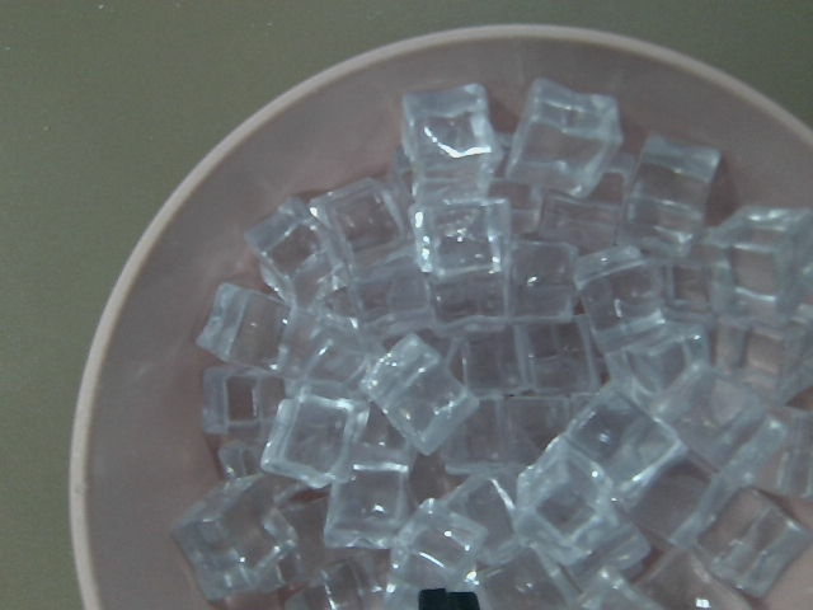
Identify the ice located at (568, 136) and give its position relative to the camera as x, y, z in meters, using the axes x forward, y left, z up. 0.158, -0.043, 0.046
